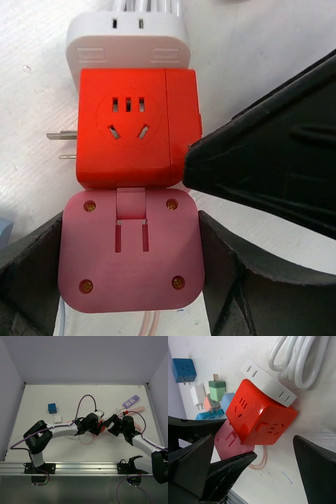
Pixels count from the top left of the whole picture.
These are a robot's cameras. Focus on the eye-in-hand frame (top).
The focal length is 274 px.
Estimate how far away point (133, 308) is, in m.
0.113
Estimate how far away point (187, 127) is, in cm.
12.8
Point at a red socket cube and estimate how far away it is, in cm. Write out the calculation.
Location: (128, 126)
Edge pixels: (77, 128), (201, 128)
Size in the image = 201 - 77 = 124 px
Real size ≈ 5.7 cm
Distance = focal length × real size / size in the image = 274 × 5.7 / 124 = 12.6 cm
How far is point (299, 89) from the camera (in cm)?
6.5
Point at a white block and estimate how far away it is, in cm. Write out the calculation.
Location: (128, 36)
Edge pixels: (66, 50), (185, 27)
Size in the image = √((185 - 66)² + (50 - 27)²) = 121 px
Real size ≈ 5.6 cm
Distance = focal length × real size / size in the image = 274 × 5.6 / 121 = 12.7 cm
